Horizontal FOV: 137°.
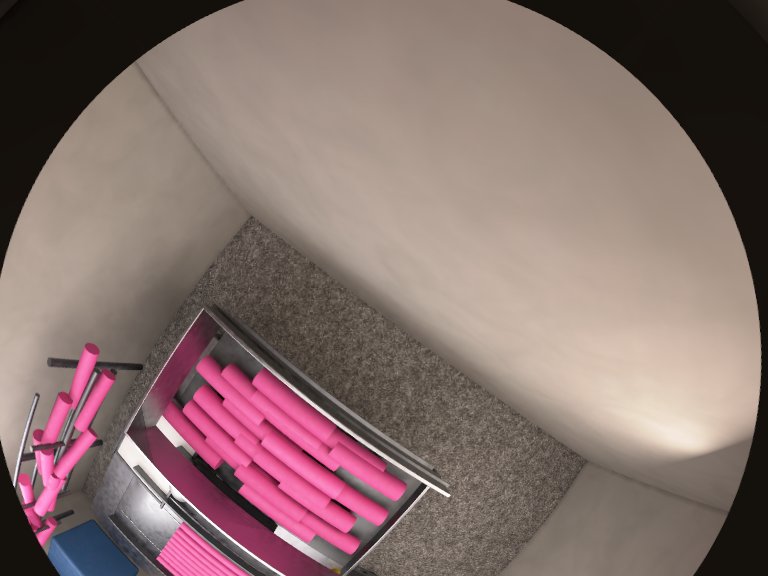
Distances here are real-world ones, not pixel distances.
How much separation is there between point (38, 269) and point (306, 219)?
187.5 centimetres

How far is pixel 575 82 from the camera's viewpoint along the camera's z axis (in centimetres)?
27.0

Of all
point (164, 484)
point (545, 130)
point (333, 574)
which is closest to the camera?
point (545, 130)

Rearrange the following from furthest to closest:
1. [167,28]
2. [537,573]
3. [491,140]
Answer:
[537,573], [491,140], [167,28]

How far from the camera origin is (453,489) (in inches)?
104.70

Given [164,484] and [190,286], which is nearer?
[164,484]

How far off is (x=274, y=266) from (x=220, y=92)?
7.602ft

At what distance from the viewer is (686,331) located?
1.396 ft

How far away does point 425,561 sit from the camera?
8.070 feet

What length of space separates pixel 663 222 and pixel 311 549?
106.40 inches

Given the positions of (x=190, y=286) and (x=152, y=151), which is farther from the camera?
(x=190, y=286)

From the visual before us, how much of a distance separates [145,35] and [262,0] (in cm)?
70.0

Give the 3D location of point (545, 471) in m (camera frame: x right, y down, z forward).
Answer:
(1.693, 1.923, 2.693)

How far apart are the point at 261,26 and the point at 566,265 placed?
81.1cm

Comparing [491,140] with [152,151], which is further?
[152,151]

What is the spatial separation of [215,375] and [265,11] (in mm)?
2094

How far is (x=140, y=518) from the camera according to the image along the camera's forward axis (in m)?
1.724

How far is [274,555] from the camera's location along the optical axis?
145.4 cm

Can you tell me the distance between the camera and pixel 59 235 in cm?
126.5

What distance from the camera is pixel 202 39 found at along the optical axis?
628 millimetres

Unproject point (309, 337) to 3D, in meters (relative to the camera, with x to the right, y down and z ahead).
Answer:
(-0.704, 0.468, 2.961)

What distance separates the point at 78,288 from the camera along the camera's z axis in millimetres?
1602

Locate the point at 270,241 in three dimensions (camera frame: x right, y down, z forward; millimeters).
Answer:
(-1174, -481, 3162)
